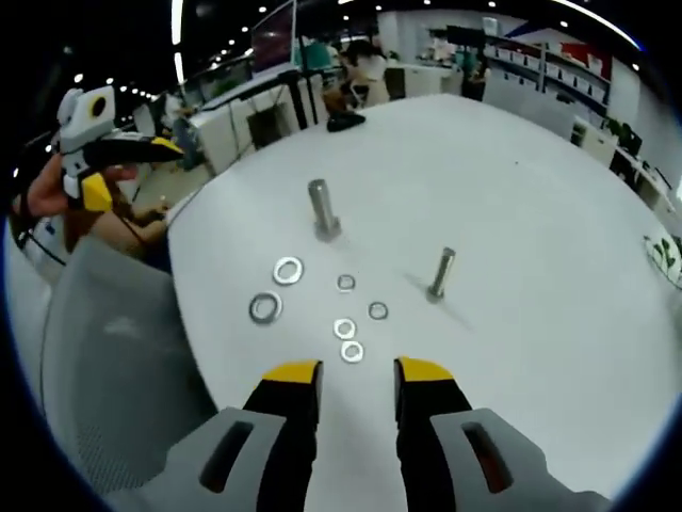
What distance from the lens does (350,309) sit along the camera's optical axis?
0.651ft

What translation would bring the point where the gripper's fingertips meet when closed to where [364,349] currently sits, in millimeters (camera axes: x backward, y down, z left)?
(-48, 10, -9)

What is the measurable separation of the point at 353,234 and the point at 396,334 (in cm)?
12.5

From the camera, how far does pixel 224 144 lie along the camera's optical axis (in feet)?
5.698

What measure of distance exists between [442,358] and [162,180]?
4.948 metres

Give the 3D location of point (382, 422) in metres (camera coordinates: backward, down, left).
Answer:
(-0.135, 0.120, -0.025)

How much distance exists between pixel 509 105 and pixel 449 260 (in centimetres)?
103.9

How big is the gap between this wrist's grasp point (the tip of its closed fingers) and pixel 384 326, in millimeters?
64

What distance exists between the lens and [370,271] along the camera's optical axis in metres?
0.221

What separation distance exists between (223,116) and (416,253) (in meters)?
2.235

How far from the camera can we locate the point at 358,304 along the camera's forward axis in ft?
0.657

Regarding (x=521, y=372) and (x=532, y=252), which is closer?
(x=521, y=372)

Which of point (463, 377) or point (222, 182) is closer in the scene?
point (463, 377)

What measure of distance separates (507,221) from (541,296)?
0.113m

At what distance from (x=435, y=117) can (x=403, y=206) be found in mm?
444

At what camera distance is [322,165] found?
0.373 m

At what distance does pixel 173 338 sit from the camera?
20.9cm

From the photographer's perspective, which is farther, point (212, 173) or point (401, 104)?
point (212, 173)

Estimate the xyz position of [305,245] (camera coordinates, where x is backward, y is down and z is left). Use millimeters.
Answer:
(-254, -17, 49)

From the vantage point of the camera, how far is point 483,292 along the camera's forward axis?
188mm

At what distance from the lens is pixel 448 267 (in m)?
0.158

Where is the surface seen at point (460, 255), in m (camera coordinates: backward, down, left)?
(-0.218, -0.006, -0.118)

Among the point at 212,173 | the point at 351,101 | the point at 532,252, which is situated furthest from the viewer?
the point at 212,173

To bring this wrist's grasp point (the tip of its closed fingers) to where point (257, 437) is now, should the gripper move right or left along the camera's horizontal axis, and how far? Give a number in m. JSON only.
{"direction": "left", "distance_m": 0.031}

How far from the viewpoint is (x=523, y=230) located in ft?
0.746

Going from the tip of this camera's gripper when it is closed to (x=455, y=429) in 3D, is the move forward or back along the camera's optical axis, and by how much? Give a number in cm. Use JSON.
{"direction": "back", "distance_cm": 7.6}

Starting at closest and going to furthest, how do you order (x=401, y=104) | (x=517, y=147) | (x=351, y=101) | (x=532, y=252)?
1. (x=532, y=252)
2. (x=517, y=147)
3. (x=401, y=104)
4. (x=351, y=101)
